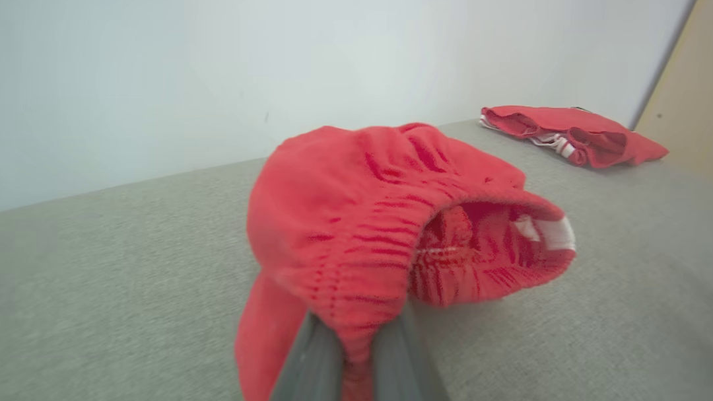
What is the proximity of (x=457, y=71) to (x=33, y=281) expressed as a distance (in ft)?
2.315

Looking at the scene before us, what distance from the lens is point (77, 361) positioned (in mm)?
149

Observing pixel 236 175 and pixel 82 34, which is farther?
pixel 82 34

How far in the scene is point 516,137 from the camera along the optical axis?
43.8 cm

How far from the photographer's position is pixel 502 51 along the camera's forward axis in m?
0.703

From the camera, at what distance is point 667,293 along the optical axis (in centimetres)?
22.5

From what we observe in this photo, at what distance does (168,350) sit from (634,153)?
0.469m

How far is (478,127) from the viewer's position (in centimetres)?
48.2

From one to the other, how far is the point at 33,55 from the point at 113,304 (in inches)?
15.01

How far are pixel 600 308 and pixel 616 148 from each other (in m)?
0.228

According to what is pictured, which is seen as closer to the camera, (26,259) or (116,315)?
(116,315)

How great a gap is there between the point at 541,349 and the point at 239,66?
500 mm

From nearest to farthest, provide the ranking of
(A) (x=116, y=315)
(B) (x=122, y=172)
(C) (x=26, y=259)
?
(A) (x=116, y=315) → (C) (x=26, y=259) → (B) (x=122, y=172)

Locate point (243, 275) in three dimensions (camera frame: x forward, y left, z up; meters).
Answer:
(0.202, 0.073, -0.048)

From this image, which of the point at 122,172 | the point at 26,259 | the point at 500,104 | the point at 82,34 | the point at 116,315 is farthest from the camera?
the point at 500,104

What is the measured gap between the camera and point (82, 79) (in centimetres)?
39.9

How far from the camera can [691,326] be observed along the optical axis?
20.1 centimetres

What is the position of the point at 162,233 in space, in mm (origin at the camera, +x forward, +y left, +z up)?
(235, 145, -24)

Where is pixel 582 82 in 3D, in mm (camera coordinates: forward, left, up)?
(879, -611, 319)

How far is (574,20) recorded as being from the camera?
2.493 feet

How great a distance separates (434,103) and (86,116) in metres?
0.587

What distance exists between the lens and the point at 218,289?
19.1 centimetres

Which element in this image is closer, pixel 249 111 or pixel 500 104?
pixel 249 111
